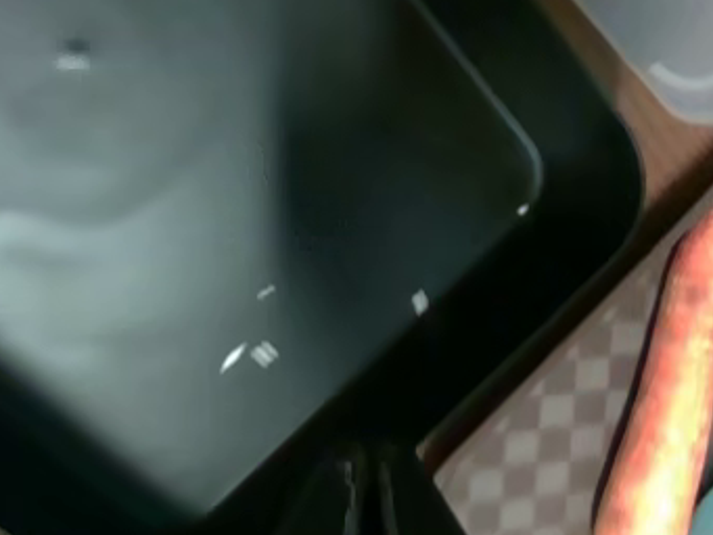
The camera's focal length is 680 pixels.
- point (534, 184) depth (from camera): 217mm
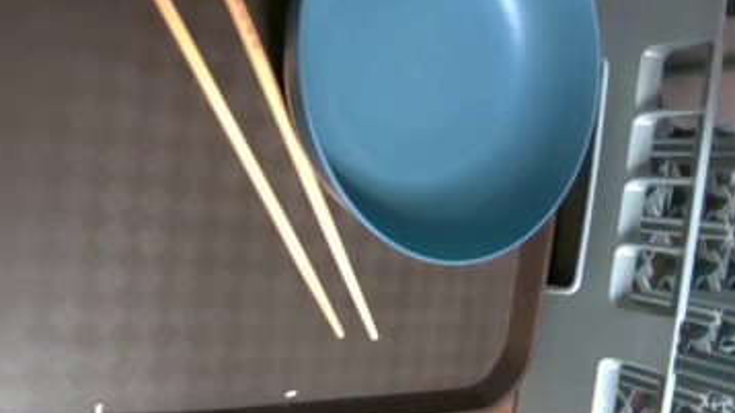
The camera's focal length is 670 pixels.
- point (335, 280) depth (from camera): 360mm
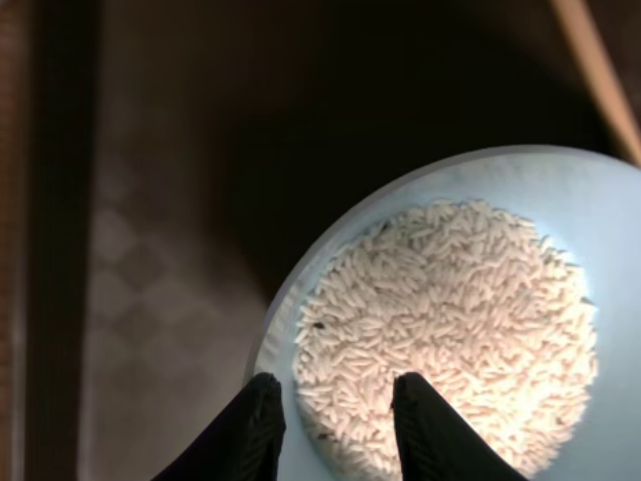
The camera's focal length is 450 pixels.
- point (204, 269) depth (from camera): 124mm
